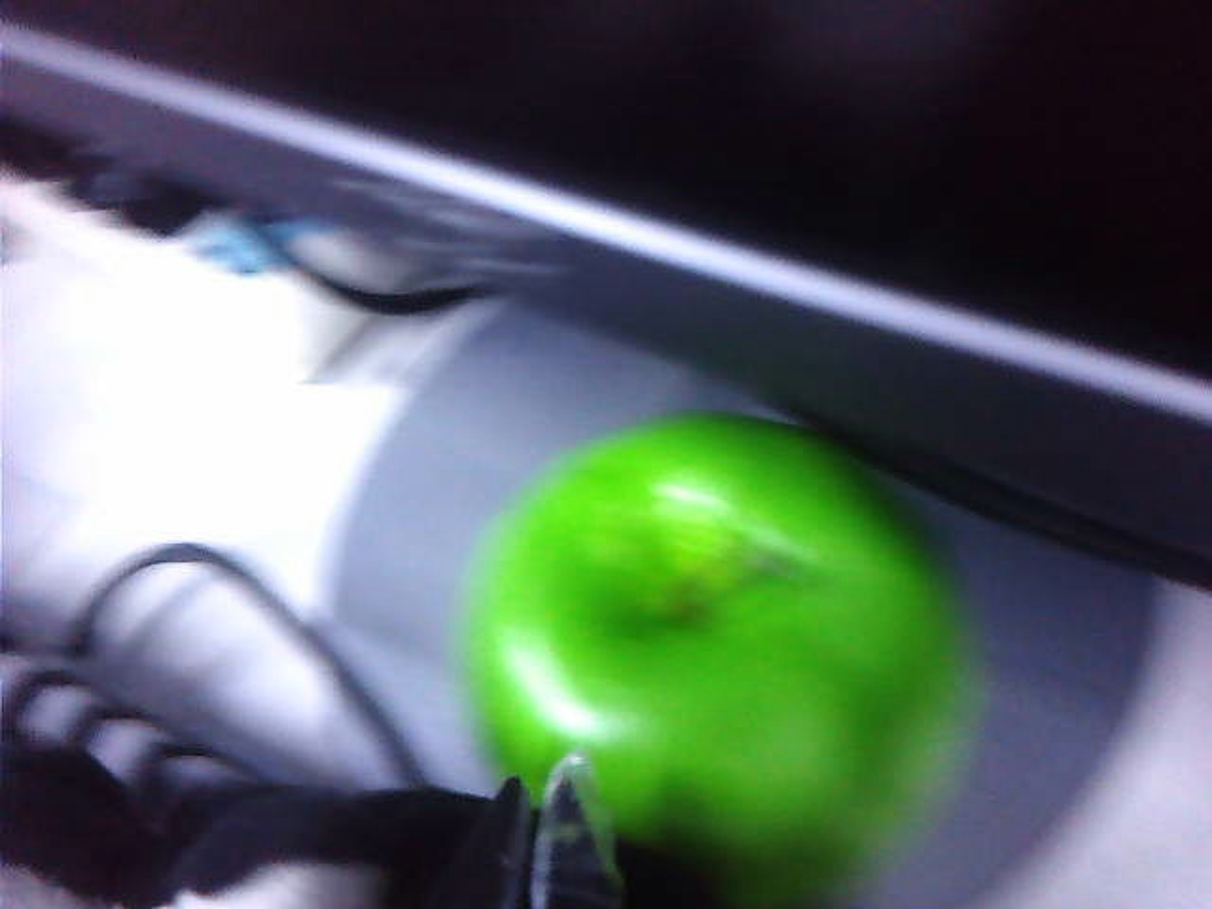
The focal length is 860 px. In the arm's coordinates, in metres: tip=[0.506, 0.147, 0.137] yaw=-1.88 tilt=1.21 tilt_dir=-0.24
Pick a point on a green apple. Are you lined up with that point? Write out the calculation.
Green apple: pixel (712, 637)
Going straight down, the gripper lands: below the picture
Error right in the picture ≈ 0.020 m
Error up in the picture ≈ 0.022 m
Picture right, in the arm's axes = (cos(yaw), sin(yaw)) = (cos(-1.88), sin(-1.88)) = (-0.304, -0.953)
Picture up, in the arm's axes = (-sin(yaw), cos(yaw)) = (0.953, -0.304)
Move = error right × picture right + error up × picture up = 0.020 × (-0.304, -0.953) + 0.022 × (0.953, -0.304) = (0.015, -0.026) m
Target = tip + move = (0.506, 0.147) + (0.015, -0.026) = (0.521, 0.121) m
Length of the move = √(0.015² + (-0.026)²) = 0.030 m
Lined up (within 0.02 m)? 0.030 ≥ 0.02, so no
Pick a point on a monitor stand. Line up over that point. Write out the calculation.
Monitor stand: pixel (1080, 663)
Going straight down, the gripper lands: below the picture
Error right in the picture ≈ 0.089 m
Error up in the picture ≈ 0.049 m
Picture right, in the arm's axes = (cos(yaw), sin(yaw)) = (cos(-1.88), sin(-1.88)) = (-0.304, -0.953)
Picture up, in the arm's axes = (-sin(yaw), cos(yaw)) = (0.953, -0.304)
Move = error right × picture right + error up × picture up = 0.089 × (-0.304, -0.953) + 0.049 × (0.953, -0.304) = (0.020, -0.100) m
Target = tip + move = (0.506, 0.147) + (0.020, -0.100) = (0.526, 0.047) m
Length of the move = √(0.020² + (-0.100)²) = 0.102 m
Lined up before the move (within 0.02 m)? 0.102 ≥ 0.02, so no
